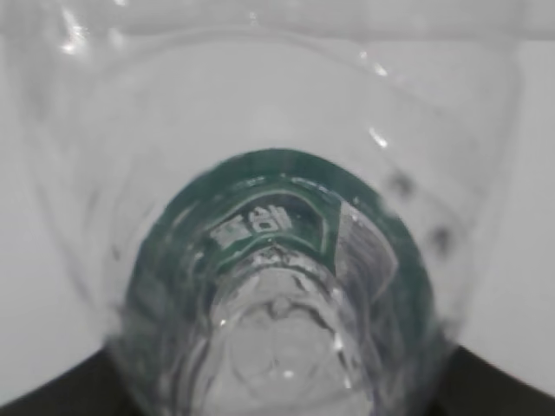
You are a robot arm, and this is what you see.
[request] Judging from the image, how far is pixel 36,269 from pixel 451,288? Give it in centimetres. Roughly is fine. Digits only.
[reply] 26
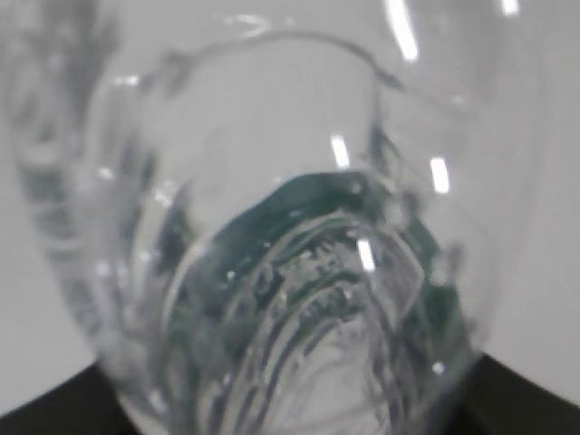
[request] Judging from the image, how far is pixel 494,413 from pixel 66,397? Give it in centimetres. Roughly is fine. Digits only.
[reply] 6
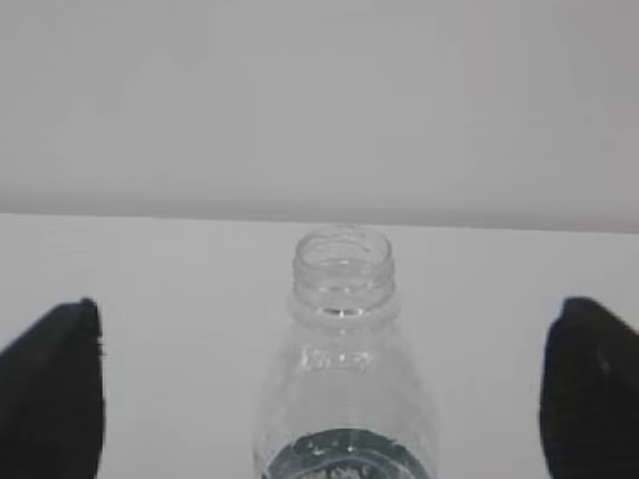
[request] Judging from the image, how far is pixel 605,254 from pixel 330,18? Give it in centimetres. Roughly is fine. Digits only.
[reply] 24
